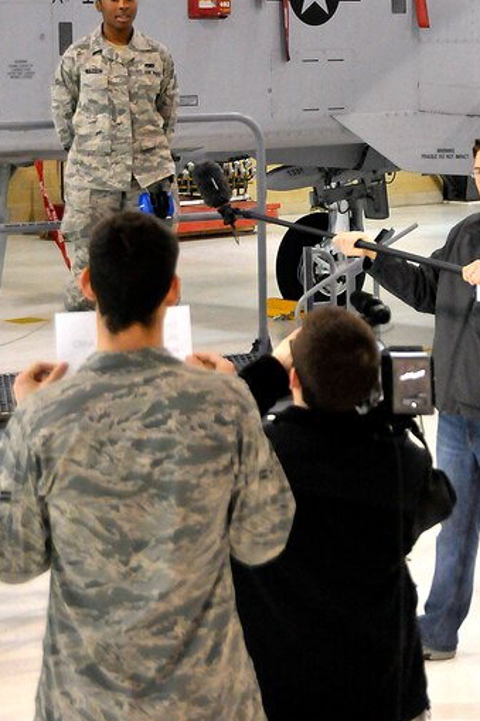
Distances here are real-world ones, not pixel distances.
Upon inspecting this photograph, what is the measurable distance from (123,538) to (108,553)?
3 centimetres

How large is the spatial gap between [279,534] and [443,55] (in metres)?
7.73

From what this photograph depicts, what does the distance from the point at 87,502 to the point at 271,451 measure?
12.6 inches

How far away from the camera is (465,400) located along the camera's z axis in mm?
4248

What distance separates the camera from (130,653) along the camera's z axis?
220 centimetres

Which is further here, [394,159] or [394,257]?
[394,159]

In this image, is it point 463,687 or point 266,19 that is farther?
point 266,19

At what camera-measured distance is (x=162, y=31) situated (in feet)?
27.5

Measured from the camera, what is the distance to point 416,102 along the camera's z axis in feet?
31.3

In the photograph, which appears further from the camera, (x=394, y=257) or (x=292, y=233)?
(x=292, y=233)

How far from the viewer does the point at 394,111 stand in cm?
945

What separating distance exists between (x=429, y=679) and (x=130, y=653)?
8.70 ft

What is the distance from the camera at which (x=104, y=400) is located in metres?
2.19

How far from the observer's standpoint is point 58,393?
7.28 ft

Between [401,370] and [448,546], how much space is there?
1871 mm

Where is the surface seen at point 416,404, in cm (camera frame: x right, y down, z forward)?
(34, 9, 278)

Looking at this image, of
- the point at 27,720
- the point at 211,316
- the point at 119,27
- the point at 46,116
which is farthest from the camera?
the point at 211,316

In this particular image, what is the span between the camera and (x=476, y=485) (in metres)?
4.46

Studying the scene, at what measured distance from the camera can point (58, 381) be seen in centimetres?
226

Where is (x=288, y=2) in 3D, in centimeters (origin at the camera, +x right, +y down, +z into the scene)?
(30, -222, 879)

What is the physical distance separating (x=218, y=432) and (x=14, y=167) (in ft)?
21.6

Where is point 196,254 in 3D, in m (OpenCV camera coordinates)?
(-0.51, -1.24, 16.73)

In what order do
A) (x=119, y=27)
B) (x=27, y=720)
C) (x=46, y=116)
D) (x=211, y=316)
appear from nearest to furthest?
1. (x=27, y=720)
2. (x=119, y=27)
3. (x=46, y=116)
4. (x=211, y=316)
